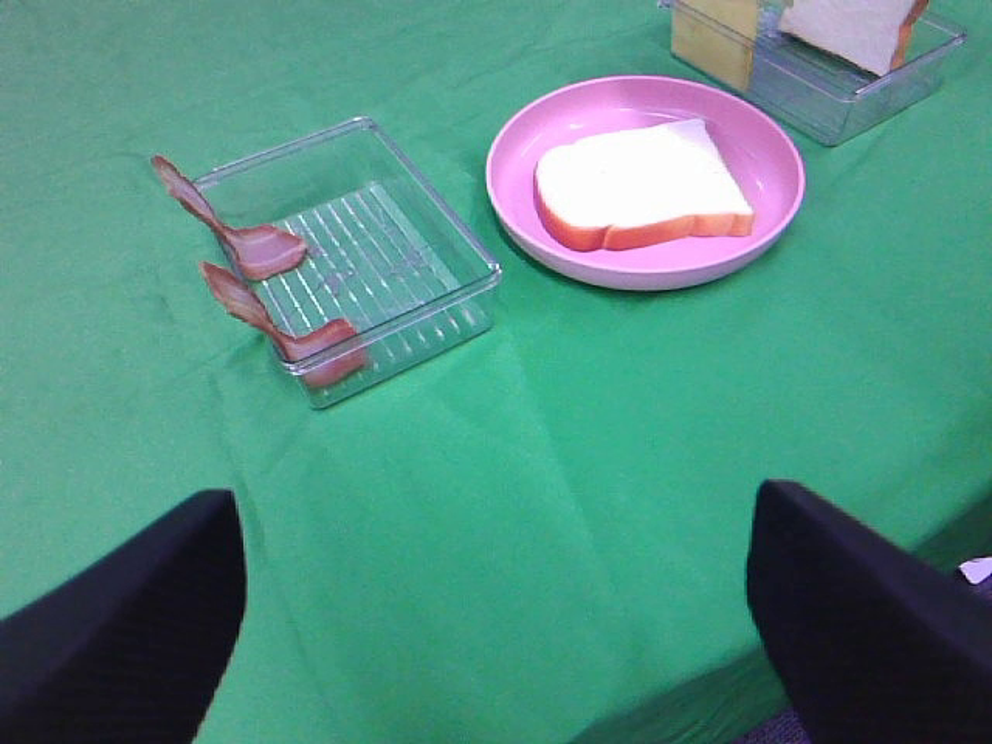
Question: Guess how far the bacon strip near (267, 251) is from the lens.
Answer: 51.7 centimeters.

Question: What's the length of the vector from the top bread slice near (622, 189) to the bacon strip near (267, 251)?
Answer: 24.1 centimeters.

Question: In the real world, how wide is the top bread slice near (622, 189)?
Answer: 13.1 centimeters.

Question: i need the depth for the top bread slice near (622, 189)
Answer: 50.4 centimeters.

